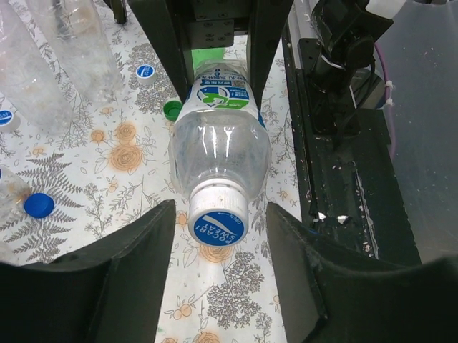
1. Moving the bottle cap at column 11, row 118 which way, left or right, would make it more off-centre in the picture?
left
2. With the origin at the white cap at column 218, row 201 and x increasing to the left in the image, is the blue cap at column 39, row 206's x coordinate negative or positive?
positive
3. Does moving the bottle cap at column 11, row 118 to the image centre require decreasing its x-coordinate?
no
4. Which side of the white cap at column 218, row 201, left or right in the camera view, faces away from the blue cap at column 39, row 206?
right
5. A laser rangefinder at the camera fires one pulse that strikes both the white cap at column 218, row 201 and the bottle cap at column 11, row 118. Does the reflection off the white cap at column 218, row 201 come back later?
no
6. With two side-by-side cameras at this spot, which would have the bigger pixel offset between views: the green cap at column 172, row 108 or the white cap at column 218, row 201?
the white cap
